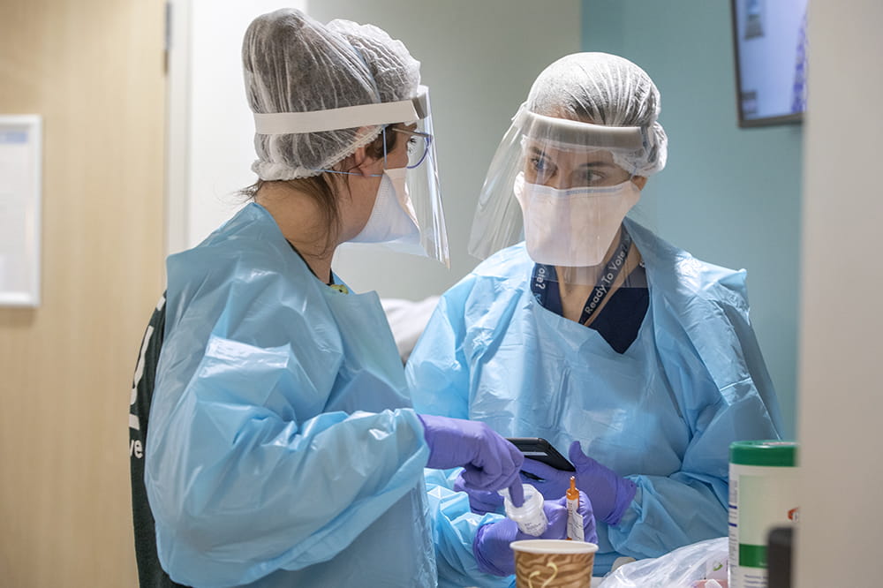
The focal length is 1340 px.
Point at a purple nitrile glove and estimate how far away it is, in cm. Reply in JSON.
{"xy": [509, 532], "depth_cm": 141.8}
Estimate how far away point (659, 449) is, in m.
1.54
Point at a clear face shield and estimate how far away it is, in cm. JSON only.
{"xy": [396, 179], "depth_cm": 143.9}
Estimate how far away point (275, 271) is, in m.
1.31
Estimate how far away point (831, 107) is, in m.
0.97
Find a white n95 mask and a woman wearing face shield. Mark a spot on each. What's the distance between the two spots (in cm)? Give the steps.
White n95 mask: pixel (572, 221), depth ≈ 153.0 cm
Woman wearing face shield: pixel (592, 335), depth ≈ 157.4 cm
Offset across the image ≈ 13.5 cm
Depth offset = 157.4 − 153.0 = 4.4 cm
Straight-line distance = √(offset across the image² + depth offset²) = √(13.5² + 4.4²) = 14.2 cm
